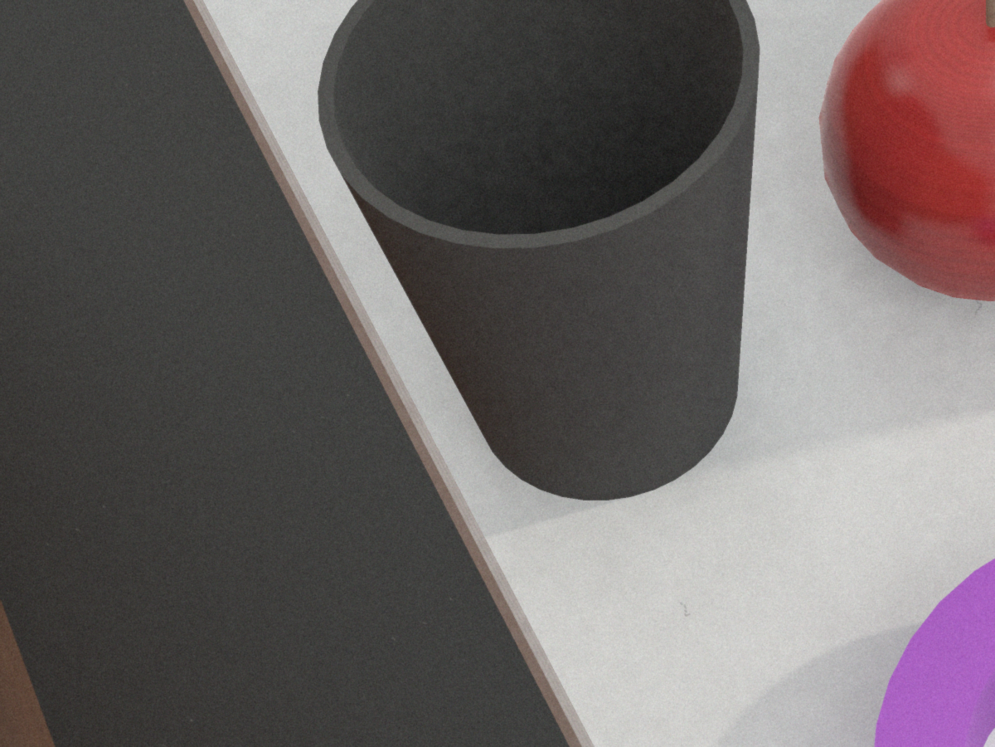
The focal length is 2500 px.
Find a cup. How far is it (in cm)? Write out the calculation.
Location: (550, 146)
Edge pixels: (382, 250), (746, 250)
Span in the image = 746 - 382 = 364 px
Real span ≈ 7.1 cm
Depth = focal length · real span / span in the image = 2500 · 7.1 / 364 = 48.8 cm
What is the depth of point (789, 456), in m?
0.52
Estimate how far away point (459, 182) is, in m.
0.52
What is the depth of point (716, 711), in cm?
49.2
